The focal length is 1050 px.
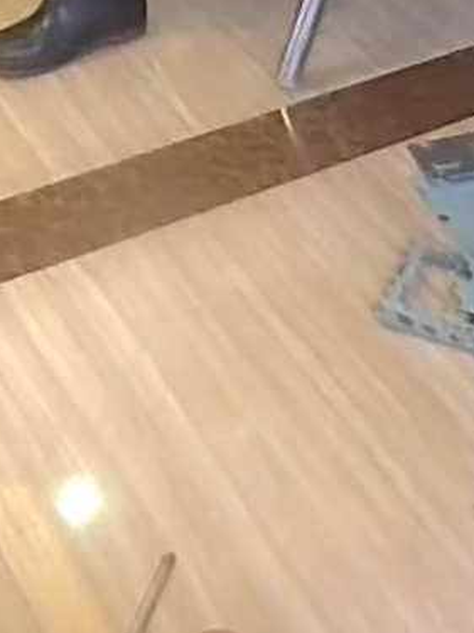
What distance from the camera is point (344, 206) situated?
4.504 ft

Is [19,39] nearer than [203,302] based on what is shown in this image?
No

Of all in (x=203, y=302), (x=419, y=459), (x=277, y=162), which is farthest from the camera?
(x=277, y=162)

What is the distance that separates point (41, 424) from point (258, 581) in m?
0.302

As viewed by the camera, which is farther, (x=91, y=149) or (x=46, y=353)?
(x=91, y=149)

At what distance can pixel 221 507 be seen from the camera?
41.57 inches

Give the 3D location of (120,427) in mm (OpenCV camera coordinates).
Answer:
(-125, 120, 1126)

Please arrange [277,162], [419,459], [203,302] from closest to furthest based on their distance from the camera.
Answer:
[419,459], [203,302], [277,162]

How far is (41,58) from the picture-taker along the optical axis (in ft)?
5.190

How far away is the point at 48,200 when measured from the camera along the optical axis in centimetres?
140.7

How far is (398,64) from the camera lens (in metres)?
1.643

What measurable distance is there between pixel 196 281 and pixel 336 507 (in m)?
0.351

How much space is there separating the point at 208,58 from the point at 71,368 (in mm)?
663

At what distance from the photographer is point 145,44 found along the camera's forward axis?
1.645 meters

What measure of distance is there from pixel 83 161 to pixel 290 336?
43.5cm

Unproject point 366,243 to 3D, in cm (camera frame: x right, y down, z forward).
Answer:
(16.0, -8.7, 132.3)

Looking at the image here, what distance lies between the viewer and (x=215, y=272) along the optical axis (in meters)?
1.288

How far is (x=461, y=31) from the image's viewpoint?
1.655m

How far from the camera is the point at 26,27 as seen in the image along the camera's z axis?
5.293 ft

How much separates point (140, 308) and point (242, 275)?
0.131 meters

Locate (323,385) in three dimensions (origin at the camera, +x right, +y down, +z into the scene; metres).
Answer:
(0.096, 0.078, 1.179)

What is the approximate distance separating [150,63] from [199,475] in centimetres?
76.4

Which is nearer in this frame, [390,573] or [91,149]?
[390,573]
